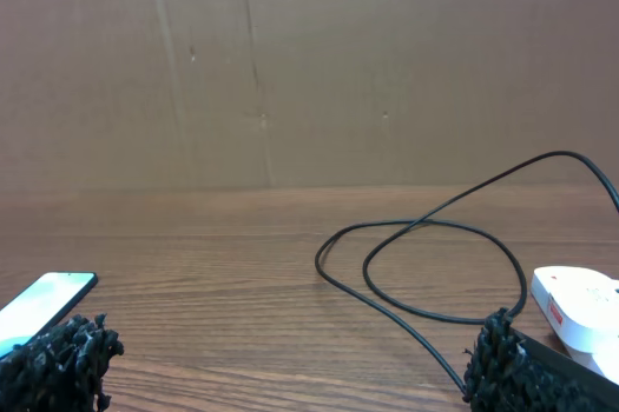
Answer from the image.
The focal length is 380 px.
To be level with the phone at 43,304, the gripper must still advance 25.2 centimeters.
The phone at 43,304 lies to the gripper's left.
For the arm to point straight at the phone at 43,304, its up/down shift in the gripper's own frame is 20.3 centimeters down.
